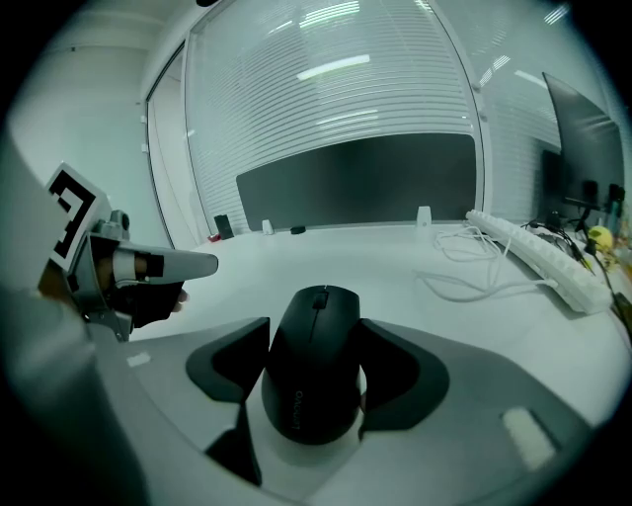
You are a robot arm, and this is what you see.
[request] For this image, determine the depth of the surface at (331, 166).
[reply] about 0.391 metres
[request] Is it more than 0.13 metres from the camera to the black computer mouse @ (315, 372)? True or false?
[reply] false
[request] Where along the depth axis is the surface at (216, 174), counting from the camera?
[reply] about 0.586 metres
[request] How far into the scene is the surface at (220, 205), counting from the camera?
[reply] about 0.651 metres
[request] How far from the camera would you say the surface at (441, 288) is?
[reply] about 0.156 metres
[request] What depth would a depth sensor at the camera report for the surface at (188, 182)?
[reply] about 1.081 metres
